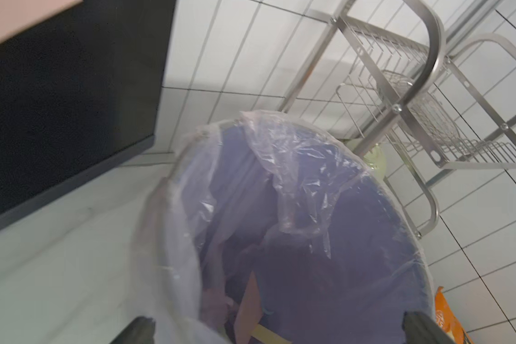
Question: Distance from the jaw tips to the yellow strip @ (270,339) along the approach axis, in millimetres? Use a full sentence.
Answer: To be level with the yellow strip @ (270,339), the gripper must still advance 179 millimetres.

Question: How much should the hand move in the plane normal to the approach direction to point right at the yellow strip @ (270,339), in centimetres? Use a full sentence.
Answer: The alignment correction needed for the yellow strip @ (270,339) in the end effector's frame is 1.0 centimetres to the right and 28.0 centimetres down.

